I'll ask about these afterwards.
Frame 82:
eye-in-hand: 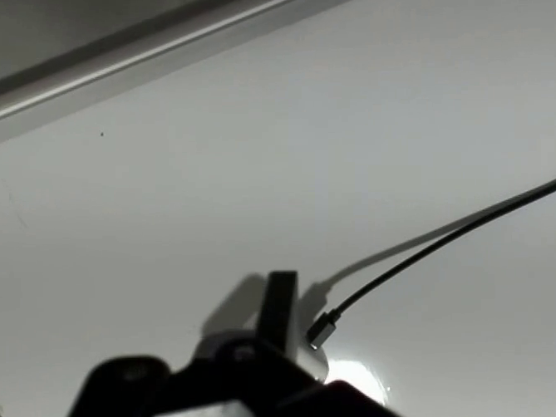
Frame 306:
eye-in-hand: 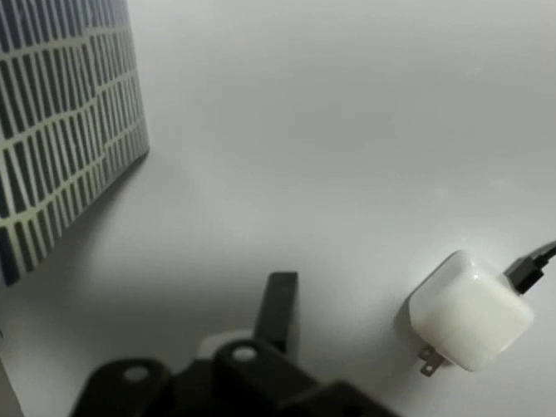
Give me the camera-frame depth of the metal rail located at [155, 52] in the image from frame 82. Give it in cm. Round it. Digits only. 29
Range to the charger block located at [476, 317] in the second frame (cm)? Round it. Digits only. 28
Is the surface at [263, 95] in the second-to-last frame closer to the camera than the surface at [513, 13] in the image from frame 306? No
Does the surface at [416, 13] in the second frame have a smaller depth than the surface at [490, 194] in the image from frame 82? Yes
